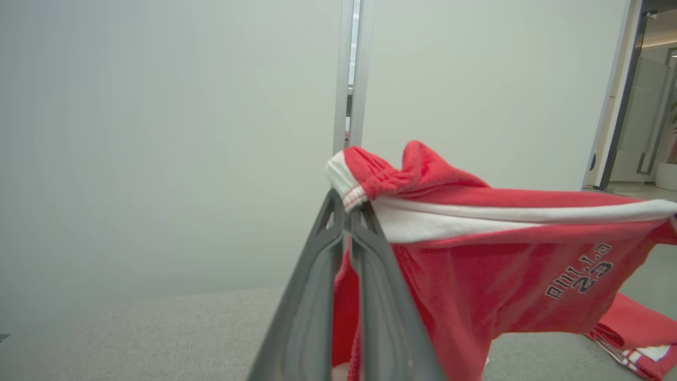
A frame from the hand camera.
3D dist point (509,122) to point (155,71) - 104.3 centimetres.
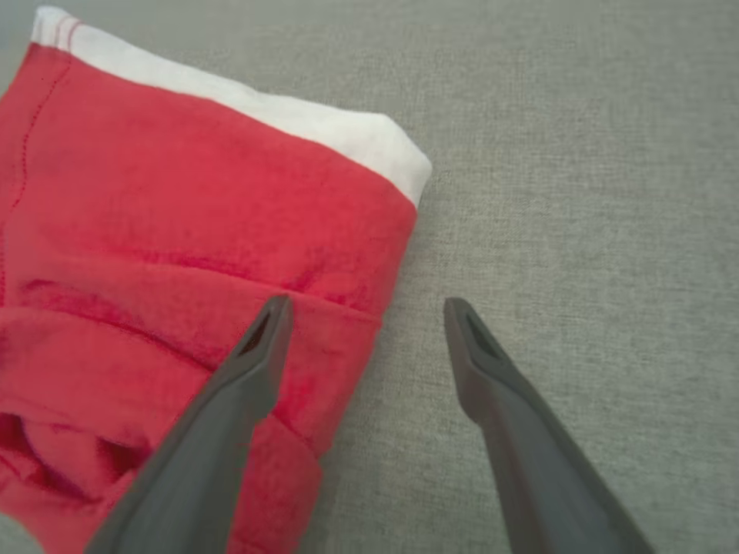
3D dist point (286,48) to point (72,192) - 16.5 centimetres.
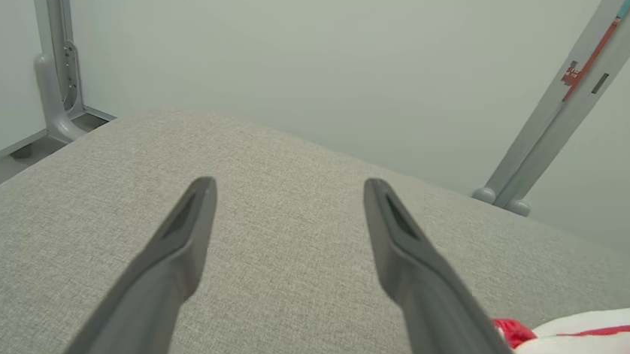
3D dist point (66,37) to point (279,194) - 78.6 centimetres.
